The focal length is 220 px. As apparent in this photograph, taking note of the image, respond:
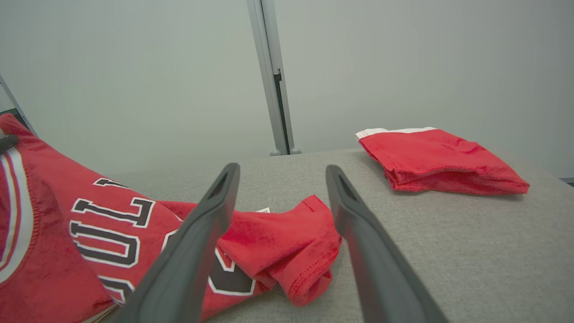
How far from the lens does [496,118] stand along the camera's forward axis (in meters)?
0.61

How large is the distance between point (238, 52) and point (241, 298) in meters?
0.61

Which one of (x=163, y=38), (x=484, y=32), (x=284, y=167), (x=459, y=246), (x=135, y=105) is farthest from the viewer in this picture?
(x=135, y=105)

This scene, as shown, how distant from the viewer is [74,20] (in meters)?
0.62

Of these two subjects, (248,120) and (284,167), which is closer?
(284,167)

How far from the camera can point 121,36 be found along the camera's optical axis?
62.5 cm

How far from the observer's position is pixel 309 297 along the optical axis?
16.4 cm

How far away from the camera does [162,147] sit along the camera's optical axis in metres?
0.79

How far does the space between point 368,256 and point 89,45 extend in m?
0.94

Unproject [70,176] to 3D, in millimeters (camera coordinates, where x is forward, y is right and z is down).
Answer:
(201, -204, 17)

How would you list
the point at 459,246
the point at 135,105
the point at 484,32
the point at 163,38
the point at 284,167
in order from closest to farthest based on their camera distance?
the point at 459,246 < the point at 284,167 < the point at 484,32 < the point at 163,38 < the point at 135,105

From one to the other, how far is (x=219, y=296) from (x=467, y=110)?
765 millimetres

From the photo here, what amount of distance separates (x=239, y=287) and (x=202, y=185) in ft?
0.77

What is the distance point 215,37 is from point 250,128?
27.6 cm

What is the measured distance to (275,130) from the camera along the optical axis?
2.343 feet

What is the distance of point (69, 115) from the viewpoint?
77.5cm

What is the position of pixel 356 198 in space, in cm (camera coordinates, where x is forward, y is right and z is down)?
(8.5, 2.8, 1.5)

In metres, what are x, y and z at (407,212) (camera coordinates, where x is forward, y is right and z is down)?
(0.246, 0.140, 0.061)

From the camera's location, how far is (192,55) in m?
0.63

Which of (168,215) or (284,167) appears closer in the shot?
(168,215)

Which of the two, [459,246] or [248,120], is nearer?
[459,246]

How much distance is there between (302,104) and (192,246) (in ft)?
2.07

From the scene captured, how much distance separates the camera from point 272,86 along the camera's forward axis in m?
0.65
